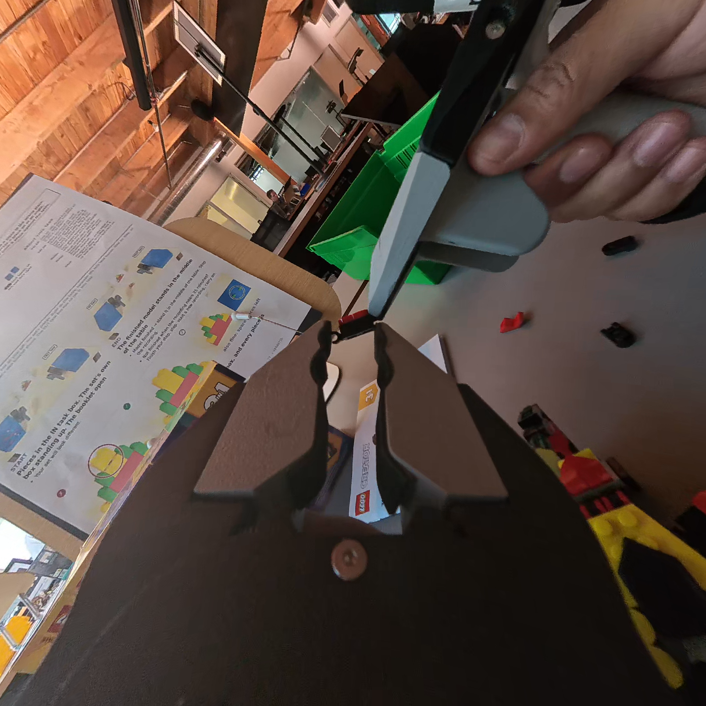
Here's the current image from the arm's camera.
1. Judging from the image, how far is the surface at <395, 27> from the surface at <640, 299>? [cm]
731.6 centimeters.
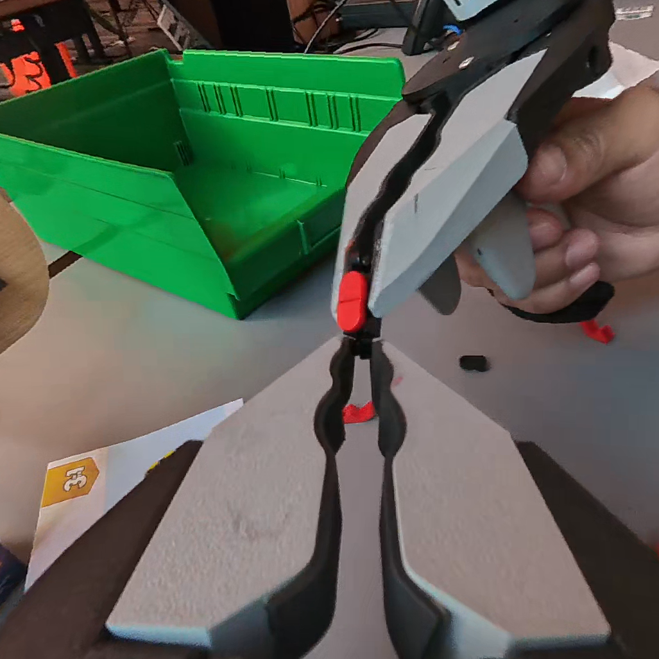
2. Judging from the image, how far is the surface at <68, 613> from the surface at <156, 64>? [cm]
57.8 centimeters.
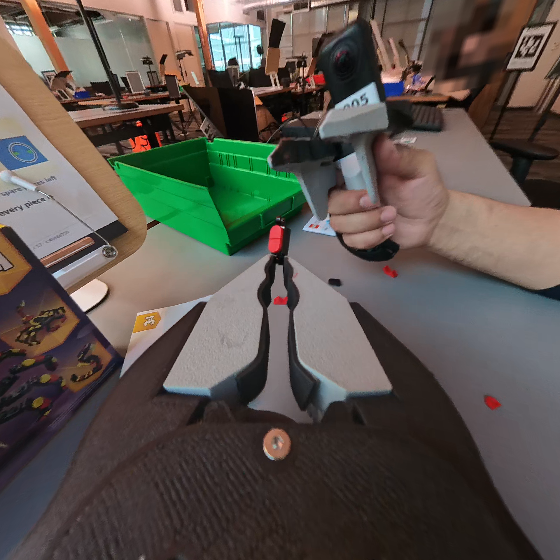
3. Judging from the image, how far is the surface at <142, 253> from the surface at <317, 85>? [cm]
498.0 centimeters.
